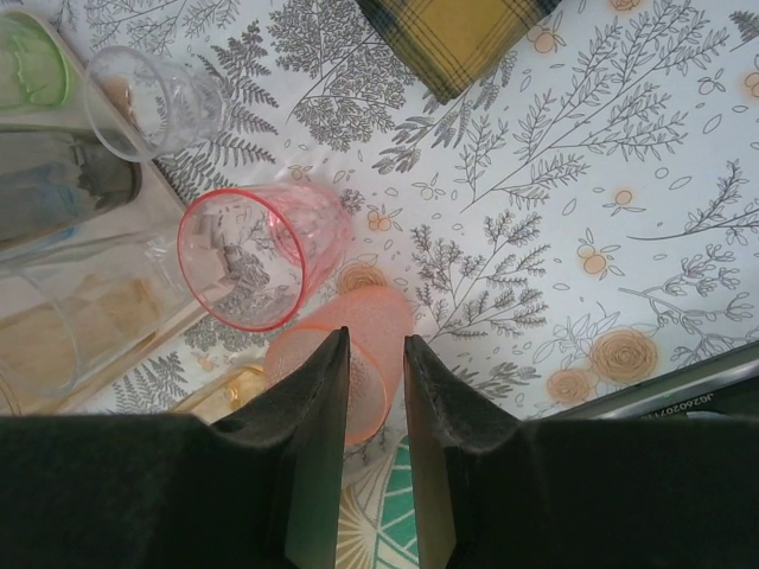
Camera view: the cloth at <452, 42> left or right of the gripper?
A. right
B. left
A.

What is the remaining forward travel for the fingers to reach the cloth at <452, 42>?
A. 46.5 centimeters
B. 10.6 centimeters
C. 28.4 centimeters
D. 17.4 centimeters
D.

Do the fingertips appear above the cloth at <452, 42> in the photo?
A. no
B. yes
A.

